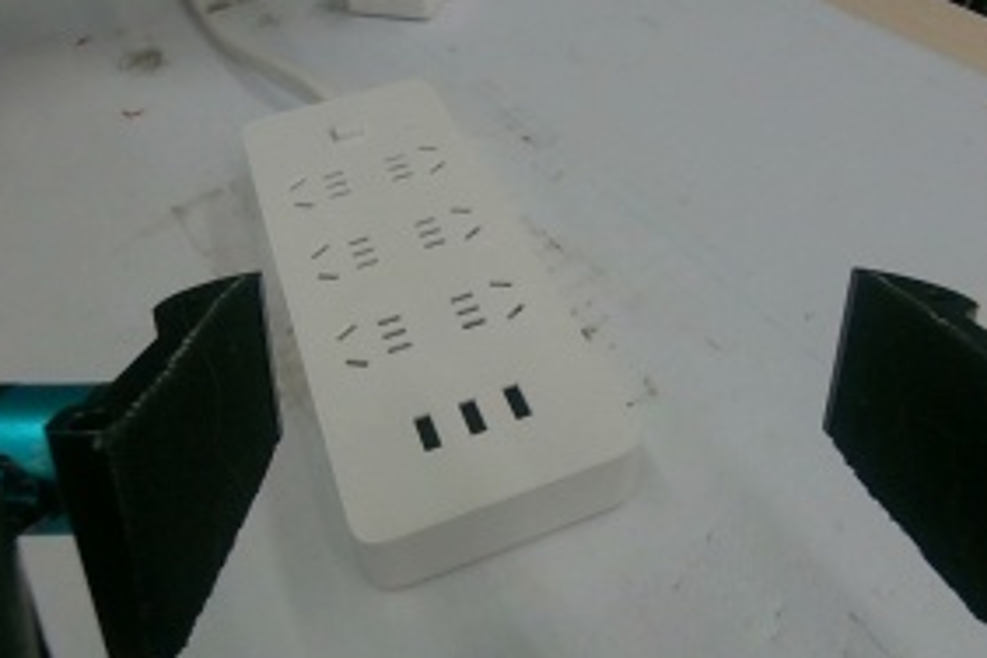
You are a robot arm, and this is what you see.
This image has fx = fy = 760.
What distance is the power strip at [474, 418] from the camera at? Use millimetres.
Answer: 222 millimetres
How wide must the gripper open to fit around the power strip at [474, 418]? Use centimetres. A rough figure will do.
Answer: 8 centimetres
